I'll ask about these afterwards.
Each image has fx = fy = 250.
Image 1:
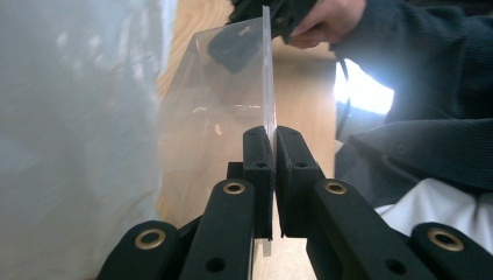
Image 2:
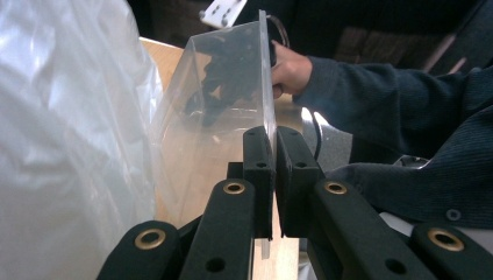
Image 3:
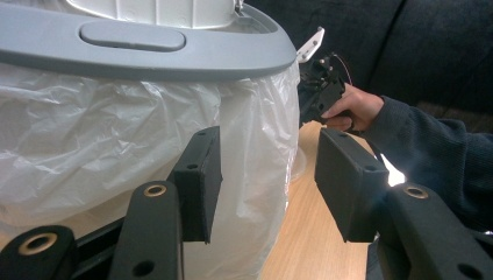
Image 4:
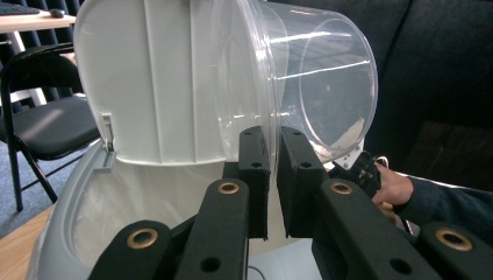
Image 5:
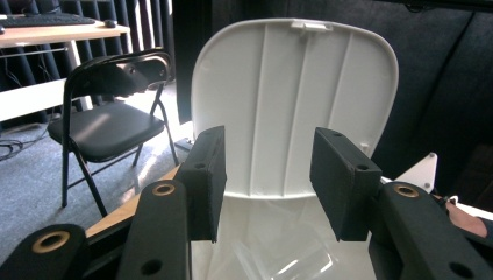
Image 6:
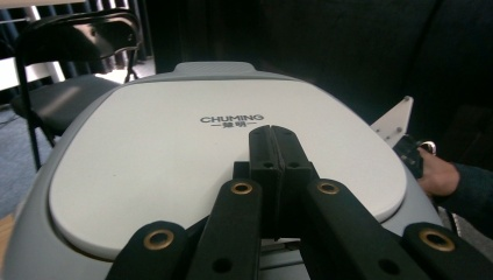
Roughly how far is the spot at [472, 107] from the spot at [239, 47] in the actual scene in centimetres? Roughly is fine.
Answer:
116
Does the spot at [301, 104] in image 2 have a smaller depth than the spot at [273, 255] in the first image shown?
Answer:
No.
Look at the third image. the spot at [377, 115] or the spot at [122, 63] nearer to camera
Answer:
spot at [122, 63]
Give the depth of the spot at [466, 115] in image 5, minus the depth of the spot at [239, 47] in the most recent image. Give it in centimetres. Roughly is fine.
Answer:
-39
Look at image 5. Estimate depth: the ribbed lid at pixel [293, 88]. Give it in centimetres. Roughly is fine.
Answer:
20
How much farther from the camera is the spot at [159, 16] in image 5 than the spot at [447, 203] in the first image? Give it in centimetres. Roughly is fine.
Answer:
199
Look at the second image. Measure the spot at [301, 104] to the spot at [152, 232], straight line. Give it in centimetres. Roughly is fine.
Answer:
36
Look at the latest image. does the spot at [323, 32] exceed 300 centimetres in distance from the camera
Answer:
No.
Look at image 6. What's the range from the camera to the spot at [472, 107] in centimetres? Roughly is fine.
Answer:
108
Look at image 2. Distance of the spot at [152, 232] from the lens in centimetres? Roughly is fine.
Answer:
6
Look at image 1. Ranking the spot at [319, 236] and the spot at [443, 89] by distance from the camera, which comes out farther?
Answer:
spot at [443, 89]
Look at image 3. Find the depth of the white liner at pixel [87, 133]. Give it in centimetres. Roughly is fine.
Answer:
10
